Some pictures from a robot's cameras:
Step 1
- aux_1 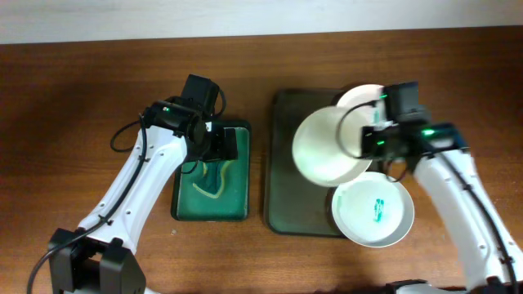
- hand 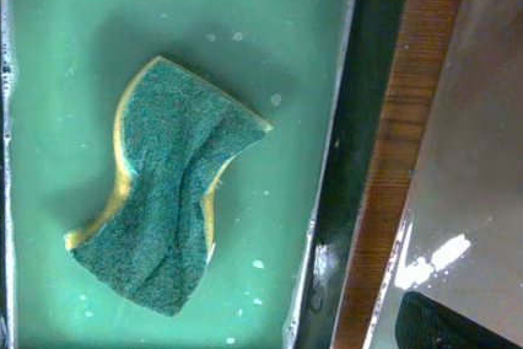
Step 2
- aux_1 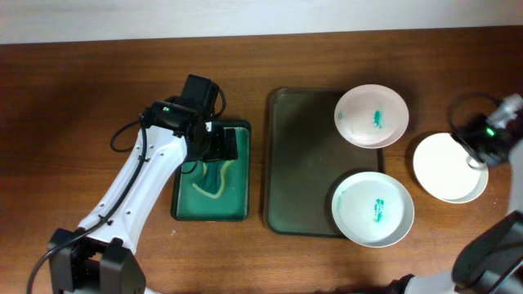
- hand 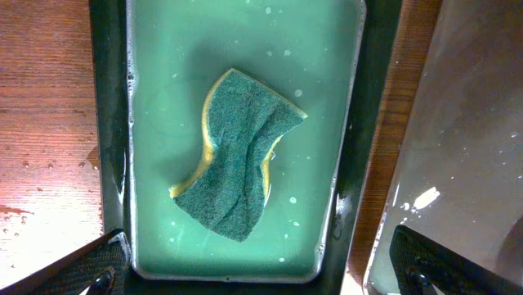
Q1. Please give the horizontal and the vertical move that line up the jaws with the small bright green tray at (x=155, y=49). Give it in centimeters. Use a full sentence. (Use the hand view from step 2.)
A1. Aligning the claw with the small bright green tray at (x=155, y=49) in the gripper frame takes 8.0 cm to the left and 5.1 cm up.

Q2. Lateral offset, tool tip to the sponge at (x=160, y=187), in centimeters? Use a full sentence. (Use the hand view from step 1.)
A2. The horizontal offset in the image from the tool tip to the sponge at (x=160, y=187) is 2.2 cm to the left.

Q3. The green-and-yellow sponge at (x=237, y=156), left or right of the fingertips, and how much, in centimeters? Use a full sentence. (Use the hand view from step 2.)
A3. The left-right offset of the green-and-yellow sponge at (x=237, y=156) with respect to the end effector is 1.9 cm to the left.

